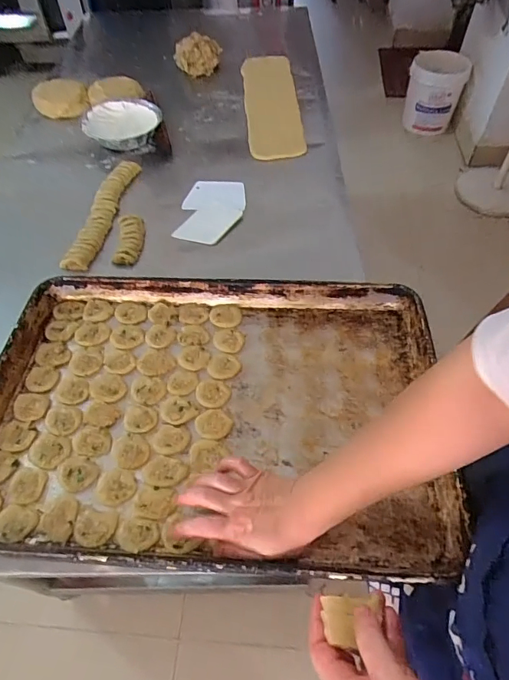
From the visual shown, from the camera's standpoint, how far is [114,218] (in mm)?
796

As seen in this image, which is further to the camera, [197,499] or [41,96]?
[41,96]

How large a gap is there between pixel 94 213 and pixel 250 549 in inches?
25.23

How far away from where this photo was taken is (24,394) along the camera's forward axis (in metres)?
0.577

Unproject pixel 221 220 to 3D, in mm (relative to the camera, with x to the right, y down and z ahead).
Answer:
(-62, -228, 819)

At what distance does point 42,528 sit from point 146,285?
0.350 metres

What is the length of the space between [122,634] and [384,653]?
97.7 centimetres

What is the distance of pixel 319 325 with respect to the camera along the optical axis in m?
0.654

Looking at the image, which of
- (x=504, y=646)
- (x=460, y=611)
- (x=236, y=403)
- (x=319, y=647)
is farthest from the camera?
(x=236, y=403)

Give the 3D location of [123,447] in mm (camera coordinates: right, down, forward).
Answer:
(-165, 136, 541)

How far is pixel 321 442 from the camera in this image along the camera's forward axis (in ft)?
1.792

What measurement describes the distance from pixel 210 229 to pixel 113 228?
178 mm

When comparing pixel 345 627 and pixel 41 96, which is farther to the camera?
pixel 41 96

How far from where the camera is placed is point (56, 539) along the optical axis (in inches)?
18.73

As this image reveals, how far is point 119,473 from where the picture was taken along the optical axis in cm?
51.9

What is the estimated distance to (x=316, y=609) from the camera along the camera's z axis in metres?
0.366

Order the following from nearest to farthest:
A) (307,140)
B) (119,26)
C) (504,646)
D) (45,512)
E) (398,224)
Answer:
(504,646)
(45,512)
(307,140)
(119,26)
(398,224)

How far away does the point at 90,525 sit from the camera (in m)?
0.486

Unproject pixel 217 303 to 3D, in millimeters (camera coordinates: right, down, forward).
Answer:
(-58, -57, 672)

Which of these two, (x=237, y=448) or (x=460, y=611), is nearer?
(x=460, y=611)

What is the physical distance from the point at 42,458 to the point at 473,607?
484 mm

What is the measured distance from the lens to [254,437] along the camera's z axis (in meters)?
0.552

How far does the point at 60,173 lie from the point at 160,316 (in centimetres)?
45.7
